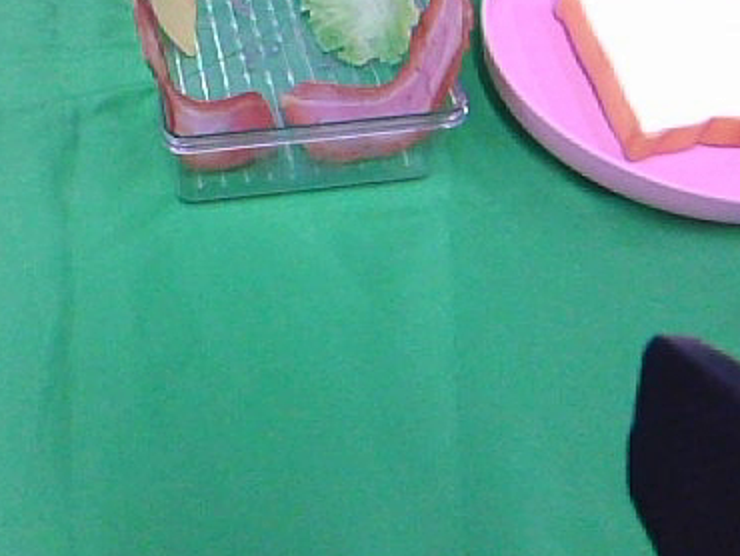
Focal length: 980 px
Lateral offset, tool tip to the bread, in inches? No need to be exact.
Best guess: 9 inches right.
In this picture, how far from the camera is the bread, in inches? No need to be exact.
It's 19 inches away.
